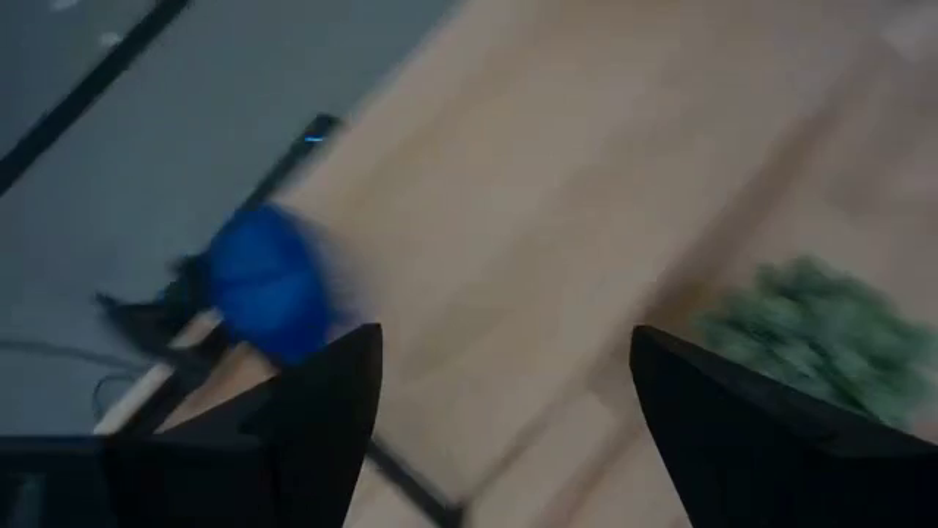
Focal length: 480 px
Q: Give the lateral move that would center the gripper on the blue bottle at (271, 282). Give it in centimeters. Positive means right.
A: -8.6
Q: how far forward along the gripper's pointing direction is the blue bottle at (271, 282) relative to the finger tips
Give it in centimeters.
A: 7.0
